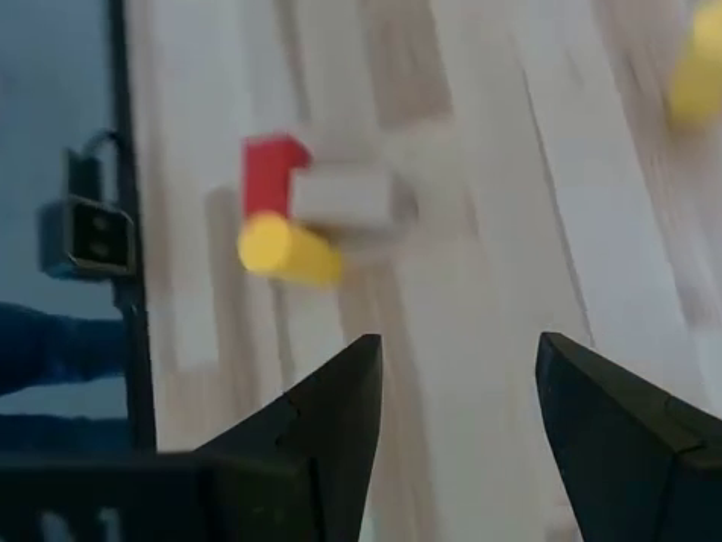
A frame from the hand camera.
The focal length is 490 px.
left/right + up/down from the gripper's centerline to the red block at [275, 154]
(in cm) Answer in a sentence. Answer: Aiming the tool tip at the red block at [275, 154] without moving forward requires 9 cm left and 2 cm up.
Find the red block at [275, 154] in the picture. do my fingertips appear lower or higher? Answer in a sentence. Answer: The fingertips are lower in the picture.
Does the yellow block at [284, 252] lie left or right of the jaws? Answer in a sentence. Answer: With the gripper as reference, the yellow block at [284, 252] sits to the left.
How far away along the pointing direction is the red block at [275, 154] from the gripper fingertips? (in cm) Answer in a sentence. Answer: Looking down the gripper's axis, the fingertips are behind the red block at [275, 154] by 19 cm.
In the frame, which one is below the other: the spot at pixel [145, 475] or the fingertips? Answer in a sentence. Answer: In the frame, the spot at pixel [145, 475] is below the fingertips.
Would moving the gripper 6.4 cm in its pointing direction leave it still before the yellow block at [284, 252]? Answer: Yes
